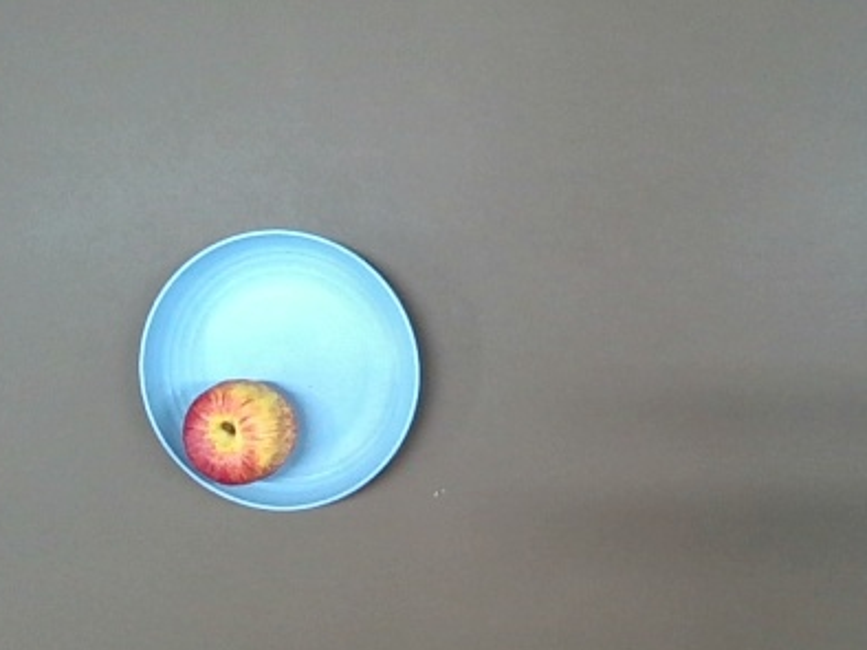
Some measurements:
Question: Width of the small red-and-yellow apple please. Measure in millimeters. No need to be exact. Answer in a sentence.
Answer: Measured across, the small red-and-yellow apple comes to 75 millimetres.

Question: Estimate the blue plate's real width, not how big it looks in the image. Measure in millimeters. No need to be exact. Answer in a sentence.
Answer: The real-world width of the blue plate is close to 200 millimetres.

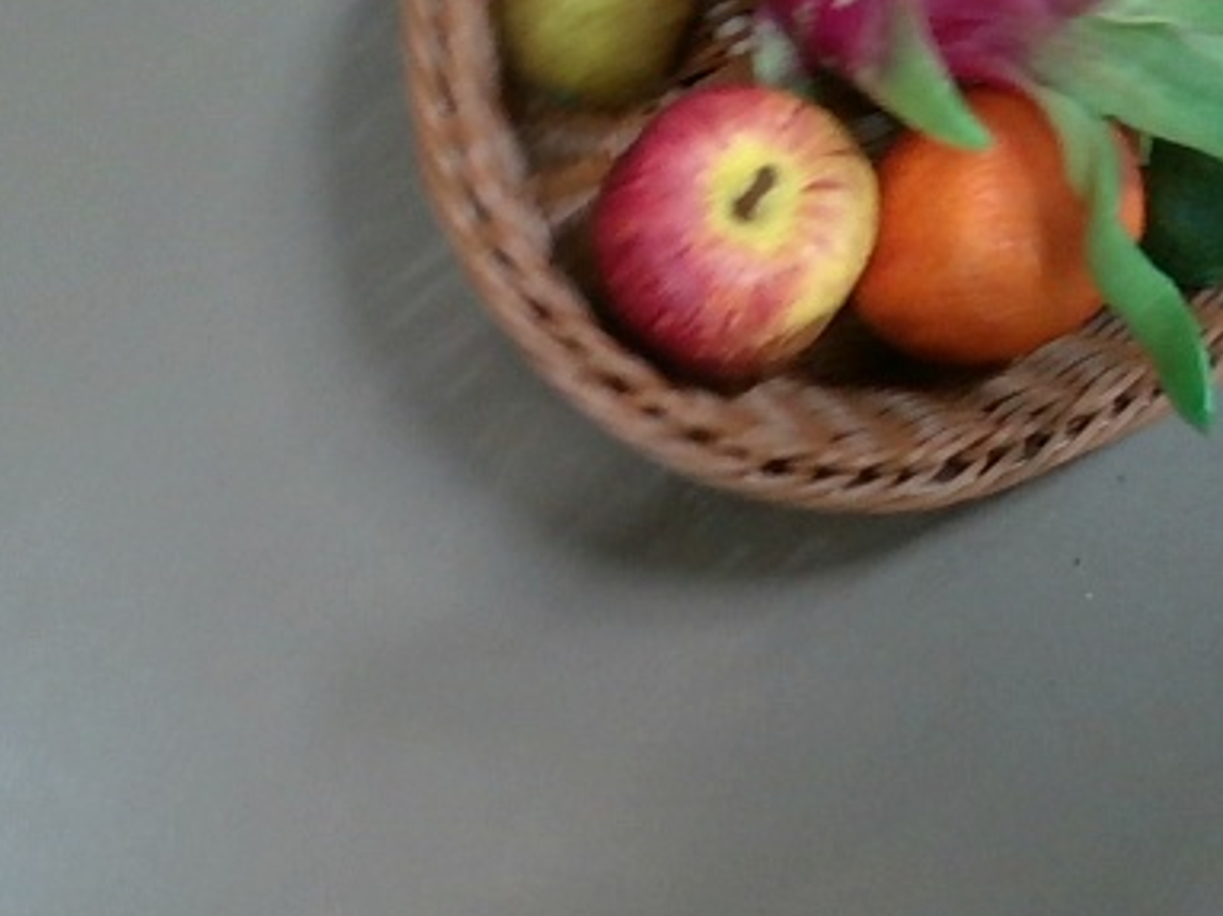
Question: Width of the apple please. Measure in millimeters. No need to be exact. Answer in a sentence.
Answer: Measured across, the apple comes to 65 millimetres.

